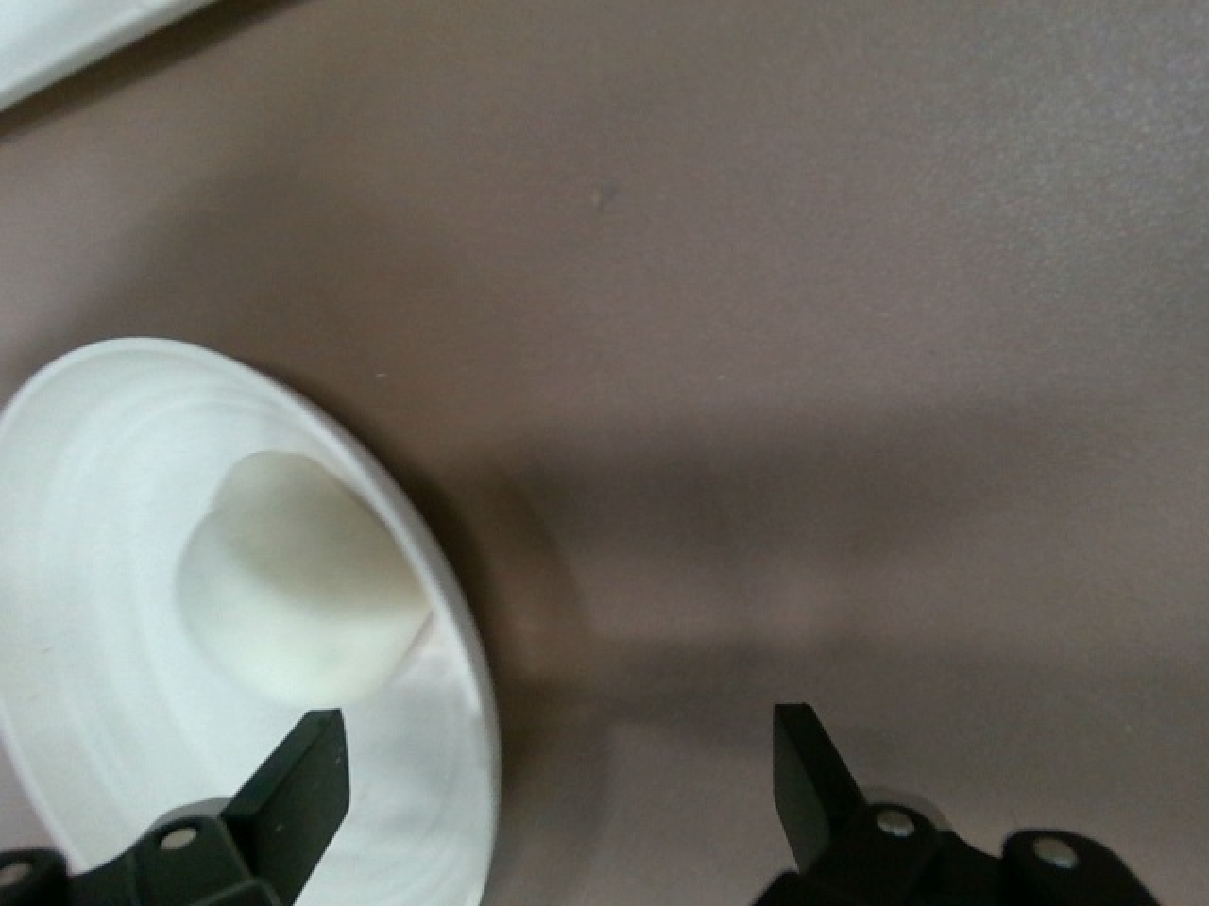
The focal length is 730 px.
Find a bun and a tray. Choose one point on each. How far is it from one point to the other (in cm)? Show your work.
Bun: at (293, 586), depth ~ 18.1 cm
Tray: at (59, 38), depth ~ 19.7 cm
Offset in the image plane ~ 16.2 cm
Depth offset = 19.7 - 18.1 = 1.6 cm
Distance = sqrt(offset in the image plane**2 + depth offset**2) = sqrt(16.2**2 + 1.6**2) = 16.3 cm
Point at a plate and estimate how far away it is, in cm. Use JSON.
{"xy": [114, 623], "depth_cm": 24.9}
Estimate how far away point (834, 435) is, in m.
0.15
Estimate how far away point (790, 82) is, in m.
0.14
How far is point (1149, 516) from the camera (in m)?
0.13
